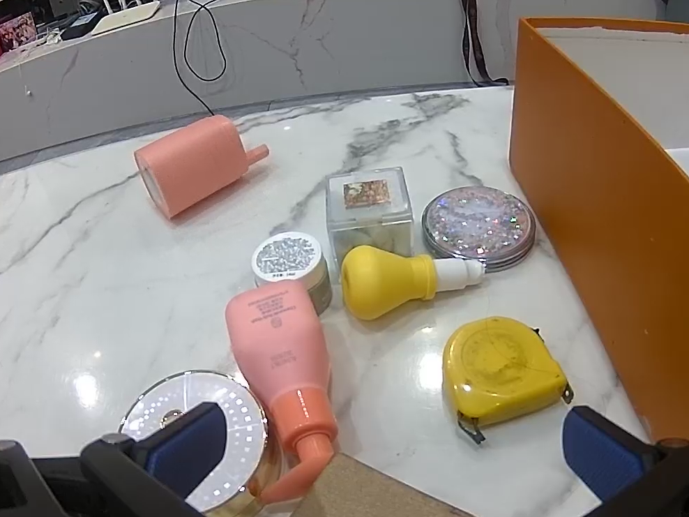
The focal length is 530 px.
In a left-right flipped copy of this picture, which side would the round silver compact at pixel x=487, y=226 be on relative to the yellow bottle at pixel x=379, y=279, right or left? Left
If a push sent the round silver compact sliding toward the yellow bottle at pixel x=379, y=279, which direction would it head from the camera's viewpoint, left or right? Left
